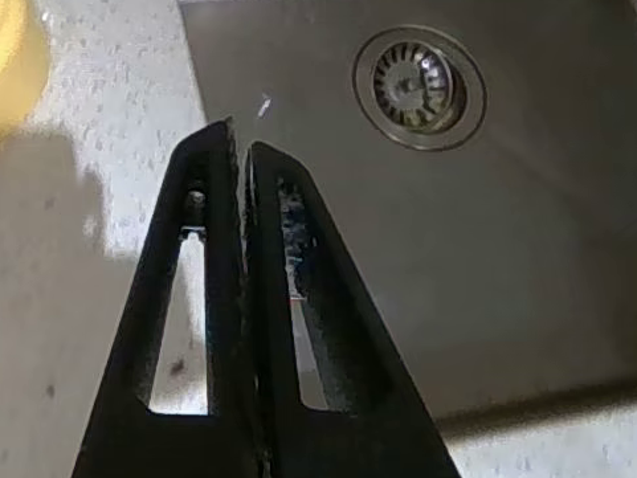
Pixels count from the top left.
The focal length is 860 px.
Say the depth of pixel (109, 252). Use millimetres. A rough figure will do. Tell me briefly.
Its depth is about 398 millimetres.

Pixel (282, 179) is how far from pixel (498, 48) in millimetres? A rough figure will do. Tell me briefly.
Close to 711 millimetres.

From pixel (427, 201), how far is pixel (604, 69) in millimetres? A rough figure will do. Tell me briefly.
Roughly 222 millimetres in a straight line.

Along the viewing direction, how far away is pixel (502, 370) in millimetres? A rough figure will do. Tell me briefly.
The depth is 702 millimetres.

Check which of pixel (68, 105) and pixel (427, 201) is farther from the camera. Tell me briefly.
Farther: pixel (427, 201)

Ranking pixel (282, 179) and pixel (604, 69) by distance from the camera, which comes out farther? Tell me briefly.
Pixel (604, 69) is further away.

